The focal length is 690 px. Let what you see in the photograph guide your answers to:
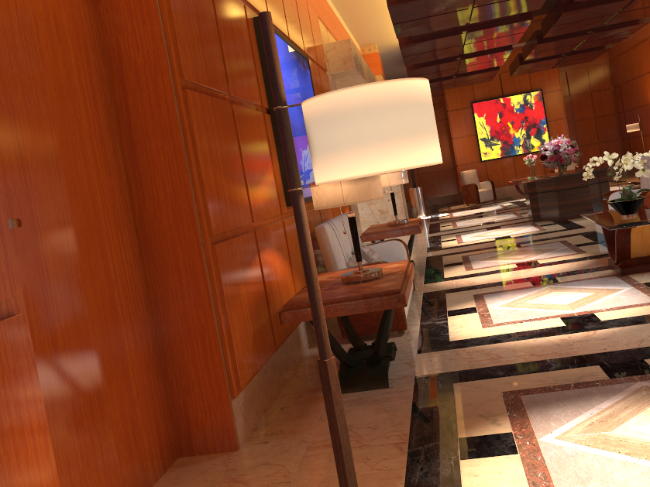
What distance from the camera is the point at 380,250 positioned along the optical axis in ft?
22.7

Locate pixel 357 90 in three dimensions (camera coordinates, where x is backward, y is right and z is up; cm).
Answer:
(-143, 7, 32)

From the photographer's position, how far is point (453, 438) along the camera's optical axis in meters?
3.17

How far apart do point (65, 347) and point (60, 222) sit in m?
0.50

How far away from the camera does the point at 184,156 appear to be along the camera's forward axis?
11.1ft

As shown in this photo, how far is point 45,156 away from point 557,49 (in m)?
14.1

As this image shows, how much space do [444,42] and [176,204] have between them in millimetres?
9149

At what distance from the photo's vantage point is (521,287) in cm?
634

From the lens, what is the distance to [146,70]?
3.37 meters

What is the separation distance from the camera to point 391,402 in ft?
12.5

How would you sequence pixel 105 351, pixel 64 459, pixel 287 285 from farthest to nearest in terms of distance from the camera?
1. pixel 287 285
2. pixel 105 351
3. pixel 64 459

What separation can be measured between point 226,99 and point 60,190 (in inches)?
61.7

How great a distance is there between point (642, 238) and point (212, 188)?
13.6 ft

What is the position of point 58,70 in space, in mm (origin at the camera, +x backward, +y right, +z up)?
(-2959, -1158, 754)

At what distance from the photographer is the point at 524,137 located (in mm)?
19365

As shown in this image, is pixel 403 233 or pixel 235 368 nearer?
pixel 235 368

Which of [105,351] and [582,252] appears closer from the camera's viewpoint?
[105,351]

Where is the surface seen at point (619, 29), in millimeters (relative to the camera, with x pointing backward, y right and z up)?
(-13348, 5815, 4238)

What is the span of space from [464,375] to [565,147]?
847cm

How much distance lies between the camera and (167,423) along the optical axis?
3504mm

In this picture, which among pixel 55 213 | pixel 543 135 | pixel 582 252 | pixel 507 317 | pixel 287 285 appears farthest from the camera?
pixel 543 135

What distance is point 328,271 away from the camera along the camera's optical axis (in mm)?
5422

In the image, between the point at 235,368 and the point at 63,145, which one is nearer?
the point at 63,145
